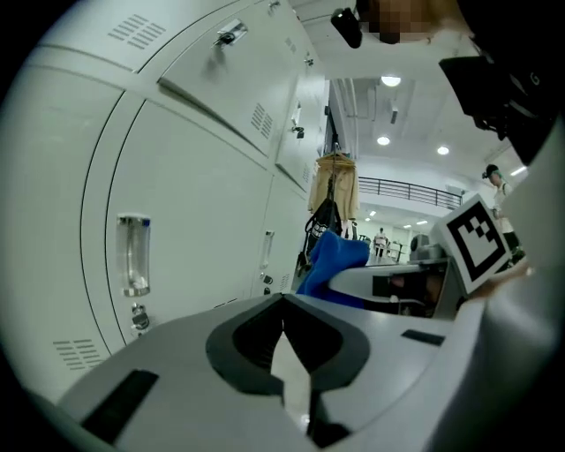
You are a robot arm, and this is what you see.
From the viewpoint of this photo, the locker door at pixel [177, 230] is 16.8 cm away.
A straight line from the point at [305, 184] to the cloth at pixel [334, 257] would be 46.9 cm long.
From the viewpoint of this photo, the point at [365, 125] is 403.7 cm away.
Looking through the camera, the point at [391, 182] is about 490.9 cm away.
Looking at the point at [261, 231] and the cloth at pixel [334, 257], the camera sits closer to the cloth at pixel [334, 257].
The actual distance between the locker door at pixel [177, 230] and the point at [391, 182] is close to 729.0 cm.
